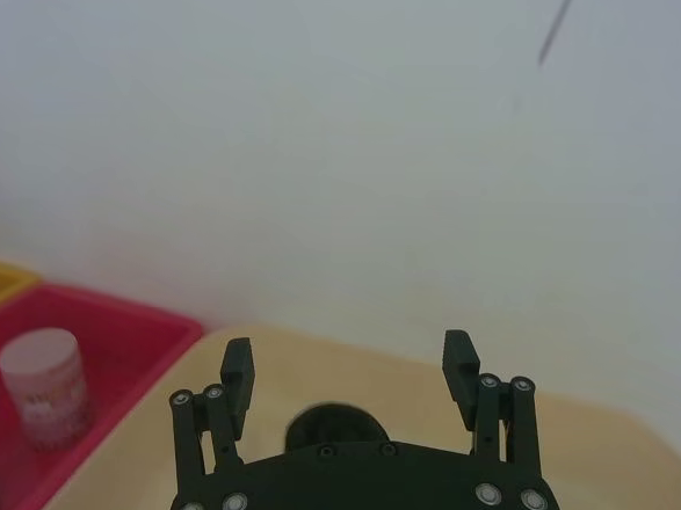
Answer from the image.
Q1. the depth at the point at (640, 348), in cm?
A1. Looking through the camera, the point at (640, 348) is about 32.0cm away.

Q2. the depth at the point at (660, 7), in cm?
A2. Looking through the camera, the point at (660, 7) is about 24.2cm away.

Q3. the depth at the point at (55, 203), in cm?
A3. Looking through the camera, the point at (55, 203) is about 40.3cm away.

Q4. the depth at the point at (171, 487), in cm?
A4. Looking through the camera, the point at (171, 487) is about 32.7cm away.

